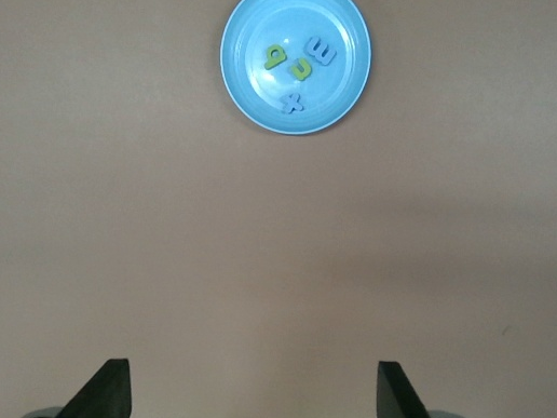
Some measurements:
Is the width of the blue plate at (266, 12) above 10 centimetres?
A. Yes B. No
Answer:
A
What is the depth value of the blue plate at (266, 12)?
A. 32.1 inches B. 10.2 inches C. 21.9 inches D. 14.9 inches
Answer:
C
